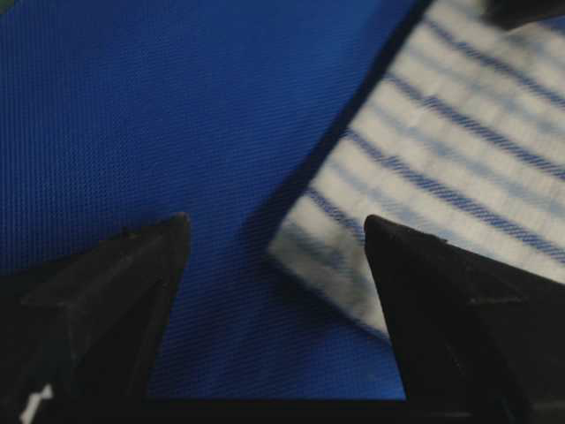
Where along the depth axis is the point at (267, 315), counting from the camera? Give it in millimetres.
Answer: 172 mm
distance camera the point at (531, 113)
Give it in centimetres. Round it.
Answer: 20 cm
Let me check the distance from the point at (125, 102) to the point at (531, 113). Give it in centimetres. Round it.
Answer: 14 cm
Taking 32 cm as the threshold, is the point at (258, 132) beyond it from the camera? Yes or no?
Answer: no
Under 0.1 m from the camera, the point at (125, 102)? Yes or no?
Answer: no
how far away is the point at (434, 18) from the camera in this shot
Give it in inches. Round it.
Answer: 8 in
